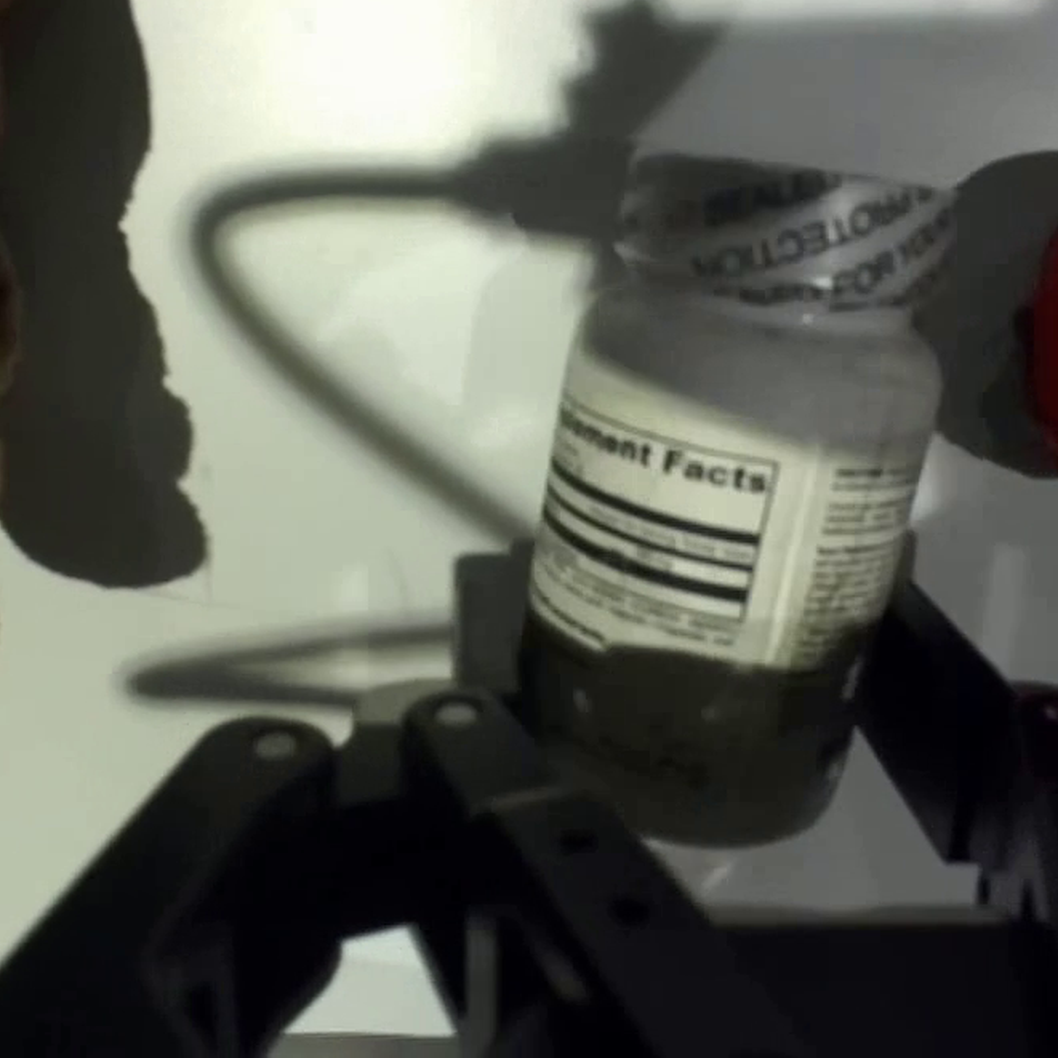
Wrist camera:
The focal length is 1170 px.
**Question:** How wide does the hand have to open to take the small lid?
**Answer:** about 1.5 cm

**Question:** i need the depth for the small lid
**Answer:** about 13.1 cm

